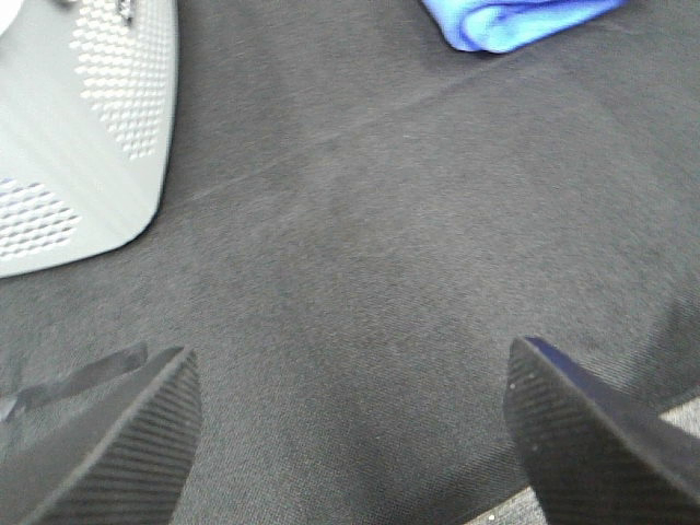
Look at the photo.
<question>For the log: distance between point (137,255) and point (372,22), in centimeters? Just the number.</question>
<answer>29.0</answer>
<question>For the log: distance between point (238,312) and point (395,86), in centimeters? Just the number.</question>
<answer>22.6</answer>
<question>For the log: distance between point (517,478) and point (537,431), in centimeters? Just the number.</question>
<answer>23.1</answer>
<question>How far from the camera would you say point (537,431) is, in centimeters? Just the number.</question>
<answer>10.5</answer>
